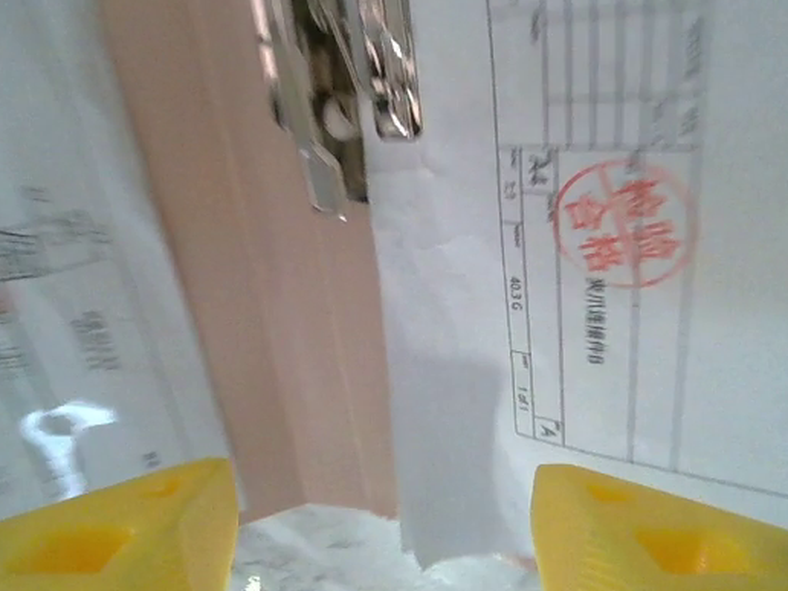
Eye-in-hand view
Prompt: Which has less clearance from the photo's top edge, the red stamp at [622, 231] or the metal clip at [336, 57]? Format: JSON
Response: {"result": "the metal clip"}

Prompt: The metal clip at [336, 57] is not as close as the red stamp at [622, 231] to which side edge of the photo, left or right? Format: JSON
Response: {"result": "right"}

Prompt: Is it untrue that the red stamp at [622, 231] is not left of the metal clip at [336, 57]? Format: JSON
Response: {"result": "no"}

Prompt: Which of the metal clip at [336, 57] or the red stamp at [622, 231] would a wiper moving upward from the image's bottom border reach sooner? Format: JSON
Response: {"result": "the red stamp"}

